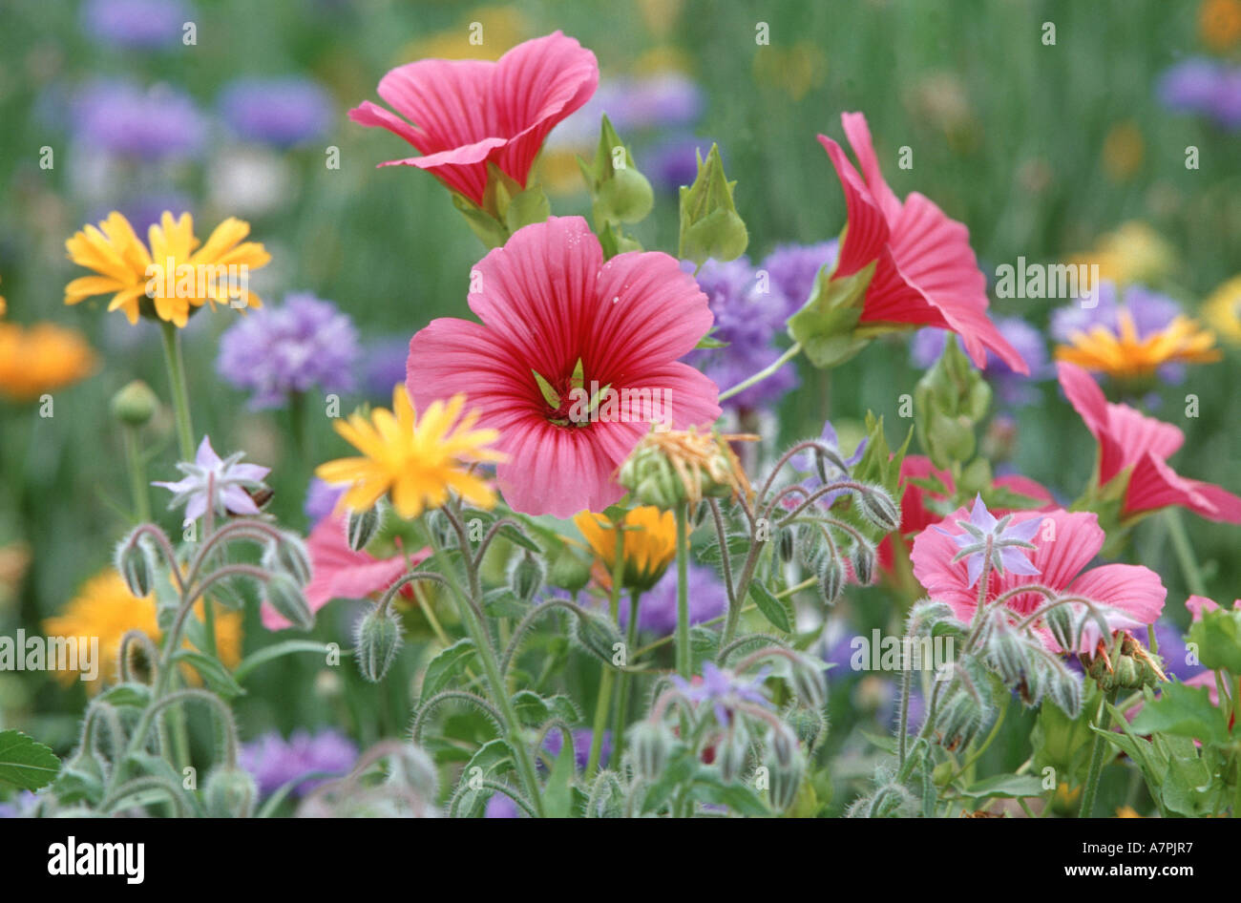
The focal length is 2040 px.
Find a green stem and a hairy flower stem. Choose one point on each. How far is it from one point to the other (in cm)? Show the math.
Green stem: at (683, 595), depth ≈ 39.2 cm
Hairy flower stem: at (491, 663), depth ≈ 38.9 cm
Offset in the image plane ≈ 3.9 cm
Depth offset = 39.2 − 38.9 = 0.3 cm
Distance = √(offset in the image plane² + depth offset²) = √(3.9² + 0.3²) = 3.9 cm
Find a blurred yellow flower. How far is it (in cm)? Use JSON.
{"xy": [164, 265], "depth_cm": 45.4}
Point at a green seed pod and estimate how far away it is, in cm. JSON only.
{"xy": [377, 642], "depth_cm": 41.7}
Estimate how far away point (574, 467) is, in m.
0.41
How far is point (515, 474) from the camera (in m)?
0.41
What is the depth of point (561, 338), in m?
0.44
